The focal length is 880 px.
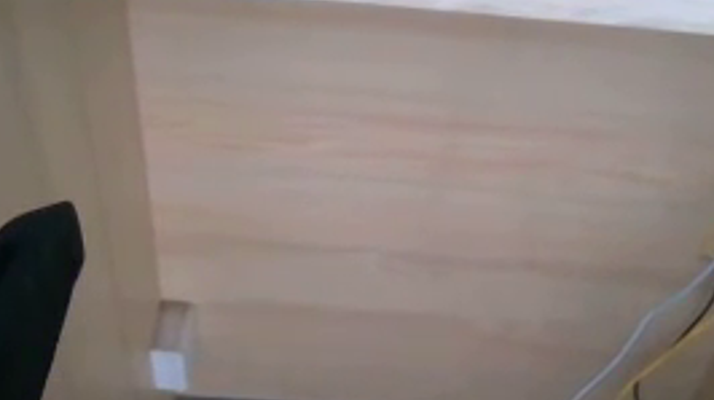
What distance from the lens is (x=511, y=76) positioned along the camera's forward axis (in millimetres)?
911

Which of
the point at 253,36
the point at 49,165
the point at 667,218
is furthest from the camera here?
the point at 667,218

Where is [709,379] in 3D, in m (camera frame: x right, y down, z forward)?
(0.479, 0.245, 1.180)

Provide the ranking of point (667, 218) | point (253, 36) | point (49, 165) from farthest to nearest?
point (667, 218) > point (253, 36) > point (49, 165)

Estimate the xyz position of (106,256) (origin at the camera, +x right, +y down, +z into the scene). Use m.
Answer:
(-0.238, 0.056, 0.852)

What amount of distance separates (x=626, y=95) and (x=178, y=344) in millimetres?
603

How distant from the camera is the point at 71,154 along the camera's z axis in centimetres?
71.7

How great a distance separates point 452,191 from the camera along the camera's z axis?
3.330 feet

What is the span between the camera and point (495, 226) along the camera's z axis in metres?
1.049

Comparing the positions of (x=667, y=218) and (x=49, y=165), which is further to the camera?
(x=667, y=218)

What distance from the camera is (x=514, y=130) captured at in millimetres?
955

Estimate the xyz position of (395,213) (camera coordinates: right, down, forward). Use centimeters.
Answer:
(4.8, 1.9, 103.6)

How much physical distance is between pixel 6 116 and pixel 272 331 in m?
0.658

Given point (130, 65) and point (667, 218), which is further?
point (667, 218)

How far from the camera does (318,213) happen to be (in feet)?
3.409

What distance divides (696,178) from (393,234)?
348 mm

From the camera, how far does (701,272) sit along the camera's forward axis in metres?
1.086

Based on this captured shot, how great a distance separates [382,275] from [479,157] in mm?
214

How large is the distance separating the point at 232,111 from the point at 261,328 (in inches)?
13.91

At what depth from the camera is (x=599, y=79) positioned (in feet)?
2.987

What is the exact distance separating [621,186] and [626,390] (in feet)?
1.256

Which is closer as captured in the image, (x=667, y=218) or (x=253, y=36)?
(x=253, y=36)

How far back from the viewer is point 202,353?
1219 millimetres
